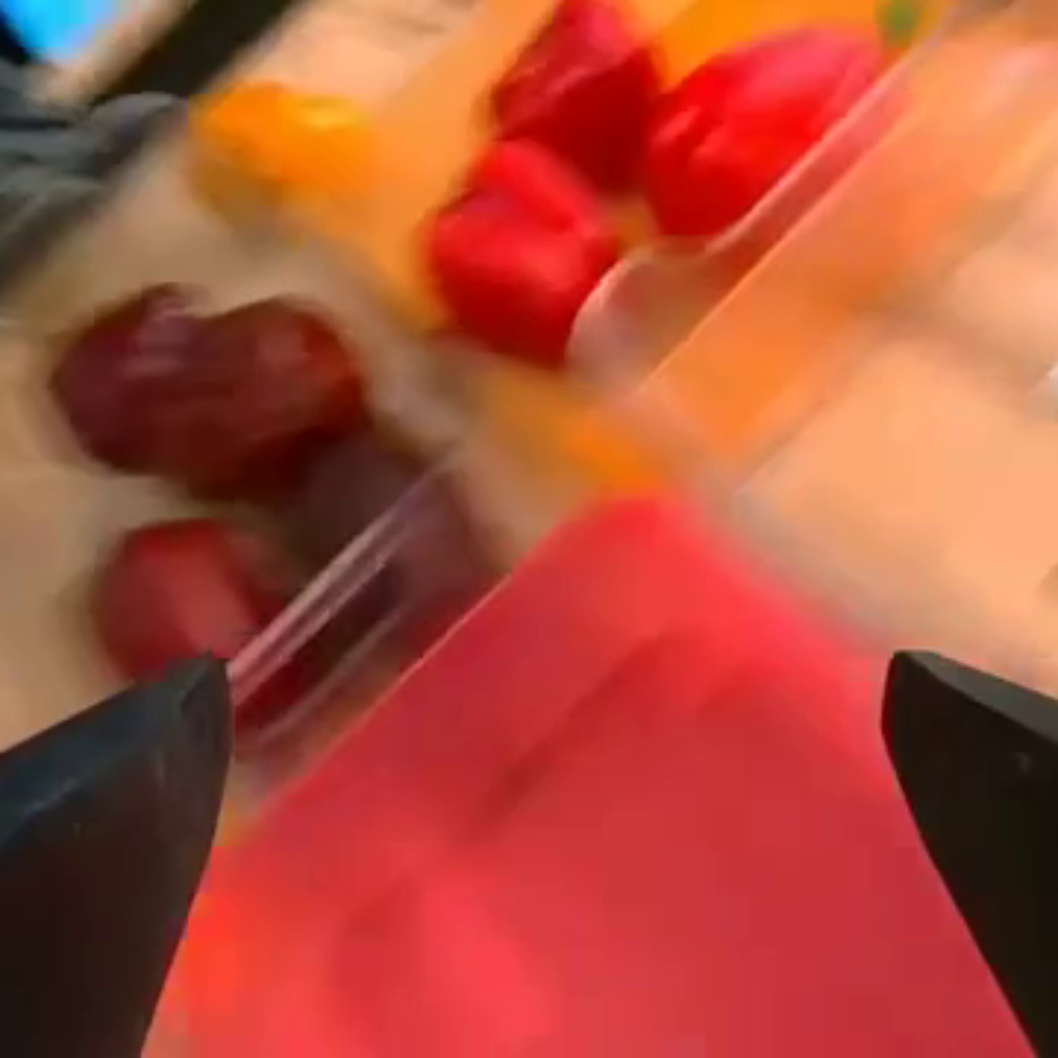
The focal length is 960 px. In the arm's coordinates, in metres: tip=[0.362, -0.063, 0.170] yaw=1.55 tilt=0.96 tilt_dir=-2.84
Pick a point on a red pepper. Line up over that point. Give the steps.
Red pepper: at (524, 245)
Going straight down, the gripper lands at: (810, 915)
Gap right in the image ≈ -0.051 m
Gap up in the image ≈ 0.204 m
Image right, in the arm's axes = (cos(yaw), sin(yaw)) = (cos(1.55), sin(1.55)) = (0.021, 1.000)
Image up, in the arm's axes = (-sin(yaw), cos(yaw)) = (-1.000, 0.021)
Move = gap right × image right + gap up × image up = -0.051 × (0.021, 1.000) + 0.204 × (-1.000, 0.021) = (-0.205, -0.047) m
Target = tip + move = (0.362, -0.063) + (-0.205, -0.047) = (0.157, -0.110) m
Length of the move = √((-0.205)² + (-0.047)²) = 0.210 m
Already lined up (within 0.02 m)? 0.210 ≥ 0.02, so no
